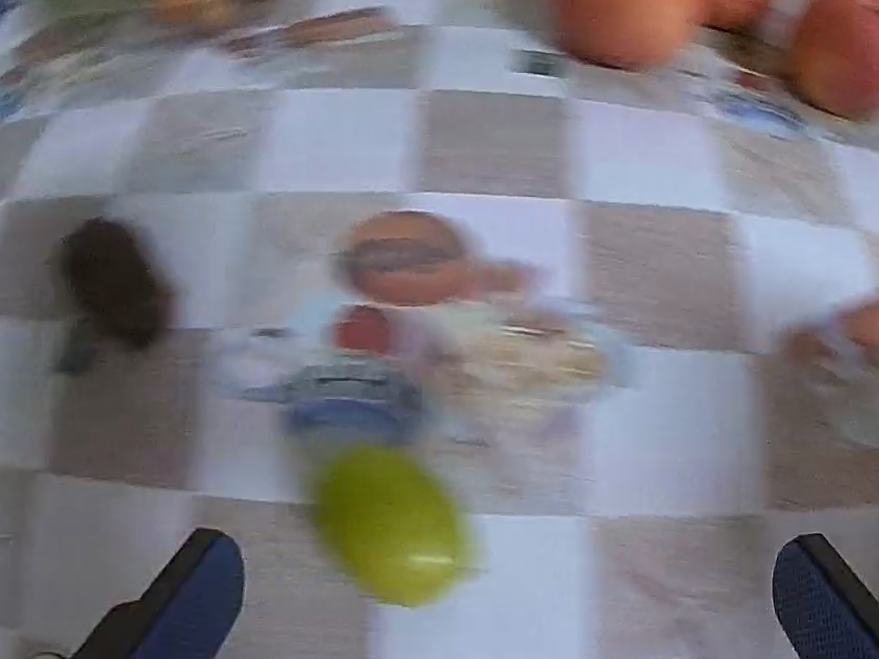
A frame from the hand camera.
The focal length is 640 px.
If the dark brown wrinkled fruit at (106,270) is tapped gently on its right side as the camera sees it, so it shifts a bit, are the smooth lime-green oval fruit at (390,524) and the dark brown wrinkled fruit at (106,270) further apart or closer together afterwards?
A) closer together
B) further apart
B
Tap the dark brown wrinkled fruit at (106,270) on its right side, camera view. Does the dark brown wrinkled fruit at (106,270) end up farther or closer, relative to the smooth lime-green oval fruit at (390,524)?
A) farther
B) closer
A
